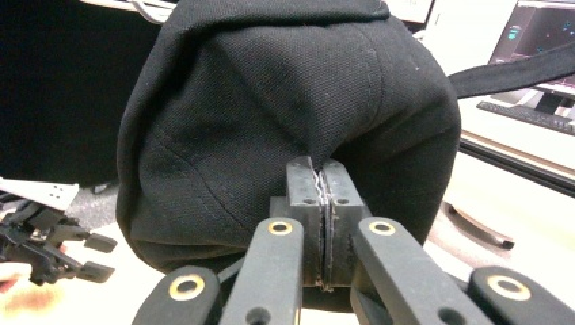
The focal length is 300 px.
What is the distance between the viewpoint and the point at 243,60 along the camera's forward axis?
103 millimetres

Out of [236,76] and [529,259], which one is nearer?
[236,76]

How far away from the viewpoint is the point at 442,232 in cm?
177.2

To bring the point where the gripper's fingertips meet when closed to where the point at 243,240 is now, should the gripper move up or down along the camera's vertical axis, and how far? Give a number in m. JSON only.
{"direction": "down", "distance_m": 0.026}

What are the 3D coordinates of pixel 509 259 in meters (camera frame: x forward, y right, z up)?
(1.614, 1.227, -0.538)

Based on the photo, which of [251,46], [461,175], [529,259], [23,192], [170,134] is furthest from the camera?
[529,259]

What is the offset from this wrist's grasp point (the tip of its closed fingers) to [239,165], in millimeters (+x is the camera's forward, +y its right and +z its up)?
(12, -29, 5)

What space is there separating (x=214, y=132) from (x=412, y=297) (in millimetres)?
98

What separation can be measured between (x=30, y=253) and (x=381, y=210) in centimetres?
39.2

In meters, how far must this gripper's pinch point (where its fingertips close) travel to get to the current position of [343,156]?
0.040

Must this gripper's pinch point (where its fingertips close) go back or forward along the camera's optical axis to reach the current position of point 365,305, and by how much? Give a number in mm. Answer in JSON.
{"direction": "back", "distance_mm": 41}

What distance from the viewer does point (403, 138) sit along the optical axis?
5.40 inches

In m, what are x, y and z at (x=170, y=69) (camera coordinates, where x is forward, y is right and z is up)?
(0.113, -0.045, 0.036)

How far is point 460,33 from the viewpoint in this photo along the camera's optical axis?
4.977 feet

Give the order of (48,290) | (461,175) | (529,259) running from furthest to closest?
(529,259) → (461,175) → (48,290)

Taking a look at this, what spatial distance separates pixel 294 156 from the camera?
0.116 metres

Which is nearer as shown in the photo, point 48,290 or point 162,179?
point 162,179

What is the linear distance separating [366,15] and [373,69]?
0.126ft

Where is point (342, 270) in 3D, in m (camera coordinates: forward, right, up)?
(0.085, 0.016, -0.031)

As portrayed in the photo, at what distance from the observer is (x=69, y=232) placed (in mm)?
405

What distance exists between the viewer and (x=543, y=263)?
1585 mm

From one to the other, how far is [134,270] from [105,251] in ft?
0.205

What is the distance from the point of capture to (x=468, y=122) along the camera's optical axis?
1195 mm

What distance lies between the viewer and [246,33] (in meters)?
0.102

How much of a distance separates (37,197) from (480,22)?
182.2cm

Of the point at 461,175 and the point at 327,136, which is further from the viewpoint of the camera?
the point at 461,175
